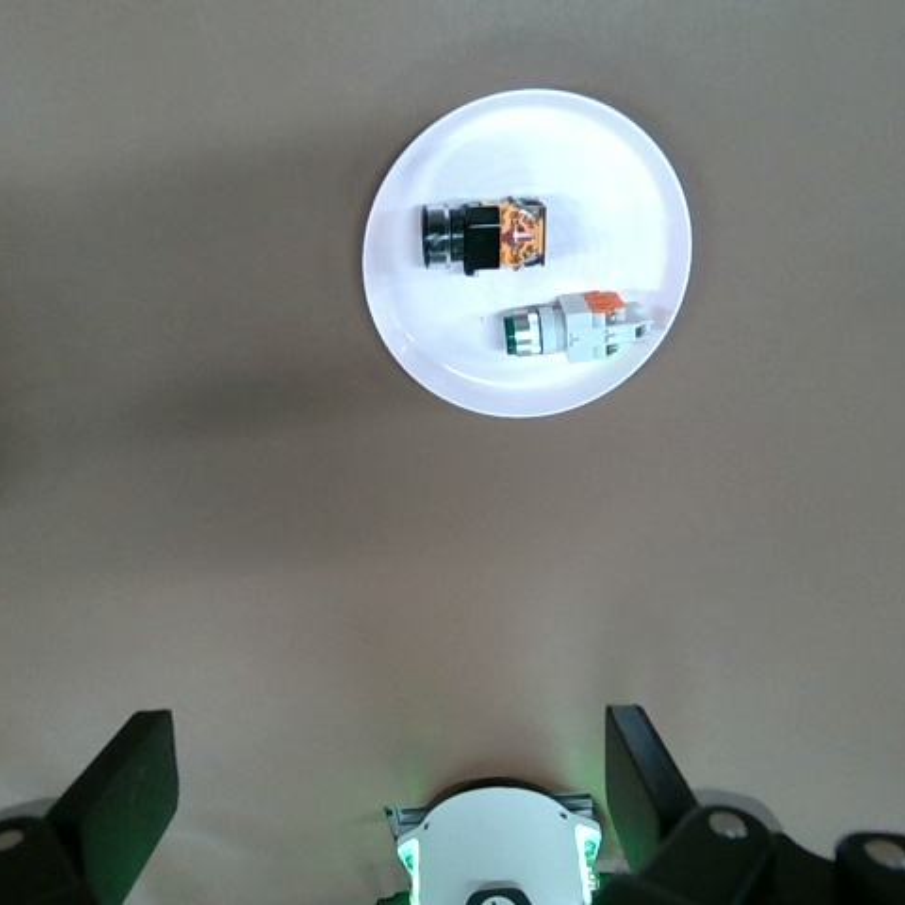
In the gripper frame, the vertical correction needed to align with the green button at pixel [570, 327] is ten centimetres up.
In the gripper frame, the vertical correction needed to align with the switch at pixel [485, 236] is fifteen centimetres up.
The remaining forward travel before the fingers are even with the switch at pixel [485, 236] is twenty-five centimetres.
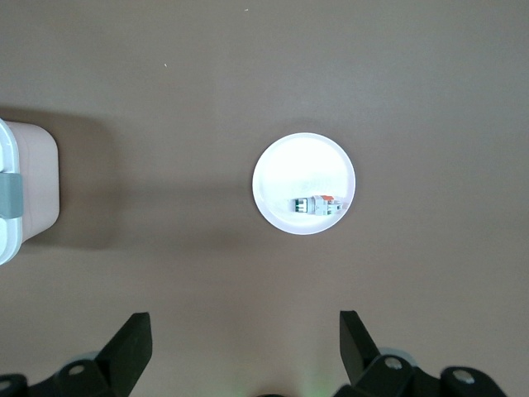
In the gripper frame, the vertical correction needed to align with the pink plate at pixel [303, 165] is seven centimetres up.
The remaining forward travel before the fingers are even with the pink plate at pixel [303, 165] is forty-three centimetres.
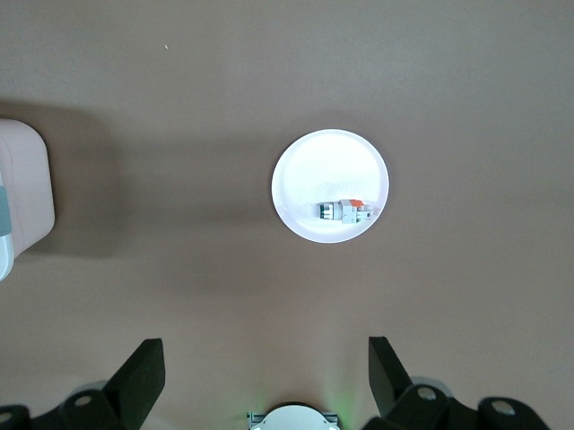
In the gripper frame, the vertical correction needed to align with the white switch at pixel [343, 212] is two centimetres up.
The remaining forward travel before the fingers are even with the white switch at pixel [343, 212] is thirty-eight centimetres.
